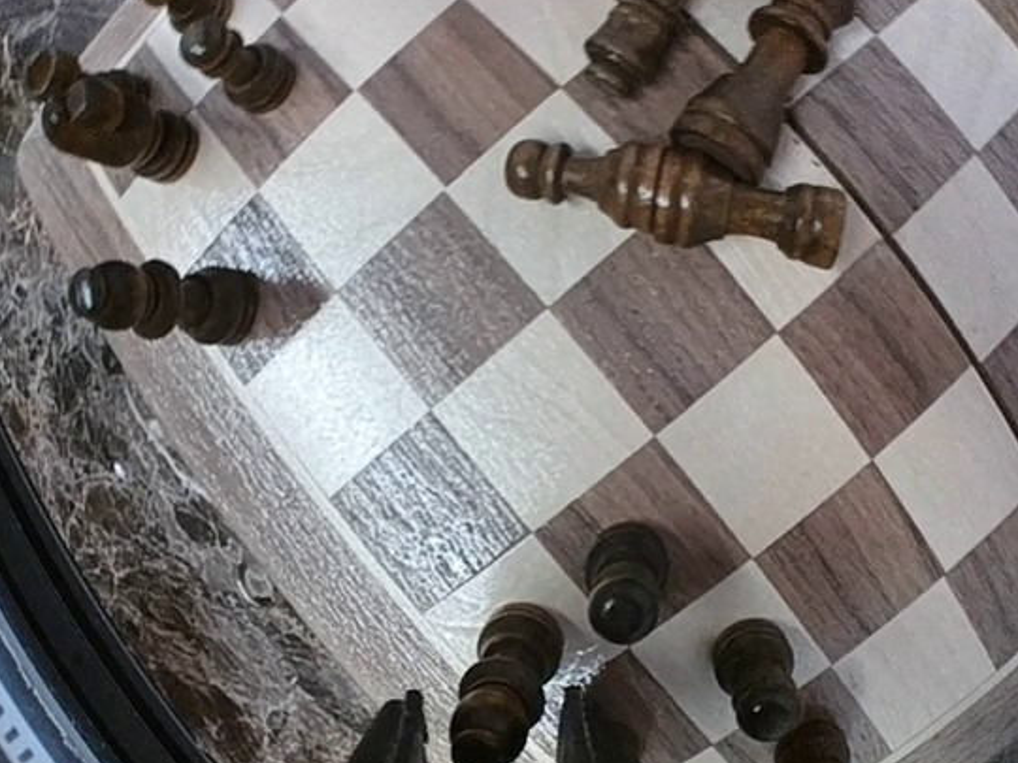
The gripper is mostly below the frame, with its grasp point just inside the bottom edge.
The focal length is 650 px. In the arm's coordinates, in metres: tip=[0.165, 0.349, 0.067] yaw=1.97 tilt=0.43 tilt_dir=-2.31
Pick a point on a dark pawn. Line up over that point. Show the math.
Dark pawn: at (500, 707)
Going straight down, the gripper lands at: (491, 726)
Offset right in the picture ≈ 0.002 m
Offset up in the picture ≈ 0.006 m
Picture right, in the arm's axes = (cos(yaw), sin(yaw)) = (cos(1.97), sin(1.97)) = (-0.389, 0.921)
Picture up, in the arm's axes = (-sin(yaw), cos(yaw)) = (-0.921, -0.389)
Move = offset right * picture right + offset up * picture up = 0.002 * (-0.389, 0.921) + 0.006 * (-0.921, -0.389) = (-0.006, 0.000) m
Target = tip + move = (0.165, 0.349) + (-0.006, 0.000) = (0.159, 0.349) m
Distance to move = sqrt((-0.006)^2 + 0.000^2) = 0.006 m
Lined up before the move (within 0.02 m)? 0.006 < 0.02, so yes
